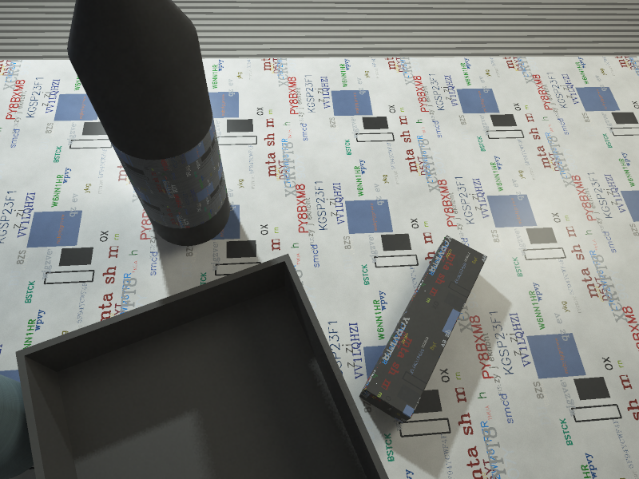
Q: Could you estimate how far the box seen at (423, 330) is from the camera in inches? Number only.
A: 18.0
Q: How far apart are the surface at (41, 39) and the surface at (482, 263) in real space, point to point in inches? Number only.
A: 60.9
Q: Is the surface at (303, 347) set back farther from the camera than the surface at (41, 39)? Reply YES or NO.
A: NO
Q: Estimate depth: the surface at (482, 263). Give it in inches. Number only.
A: 19.5
Q: At what distance from the camera does the surface at (63, 409) appear in inches? Number only.
A: 17.1
